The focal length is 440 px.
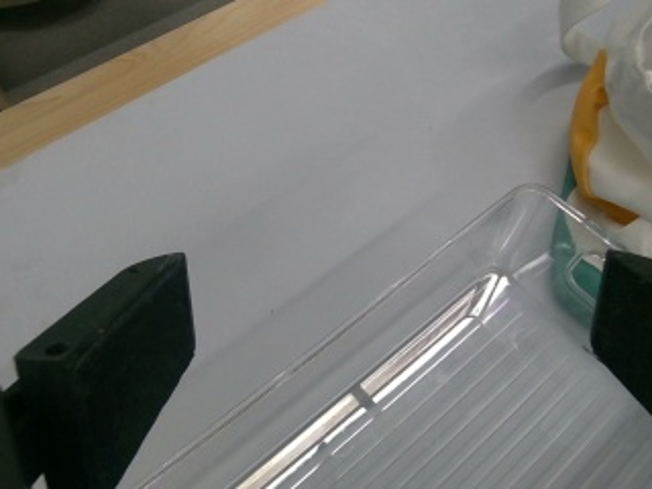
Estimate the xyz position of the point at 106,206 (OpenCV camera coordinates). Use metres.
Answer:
(-0.145, -0.025, 0.297)

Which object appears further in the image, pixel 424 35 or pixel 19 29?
pixel 19 29

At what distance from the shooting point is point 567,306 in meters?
0.228

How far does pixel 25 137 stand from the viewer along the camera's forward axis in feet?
1.204

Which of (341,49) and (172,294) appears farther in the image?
(341,49)

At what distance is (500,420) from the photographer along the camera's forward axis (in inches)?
8.13

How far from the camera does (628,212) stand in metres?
0.232

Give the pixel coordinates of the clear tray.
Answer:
(481,418)

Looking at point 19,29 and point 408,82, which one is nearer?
point 408,82

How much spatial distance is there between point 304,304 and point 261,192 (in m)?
0.086

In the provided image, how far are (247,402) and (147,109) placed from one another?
241mm

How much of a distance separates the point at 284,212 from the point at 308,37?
179mm

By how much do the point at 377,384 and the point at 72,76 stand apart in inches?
57.88

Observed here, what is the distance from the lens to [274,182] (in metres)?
0.295

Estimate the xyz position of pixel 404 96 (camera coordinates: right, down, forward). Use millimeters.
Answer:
(59, -110, 326)

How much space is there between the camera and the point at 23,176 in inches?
12.51

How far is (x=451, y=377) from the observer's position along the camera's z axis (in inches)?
8.62

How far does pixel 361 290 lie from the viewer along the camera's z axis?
24.9cm
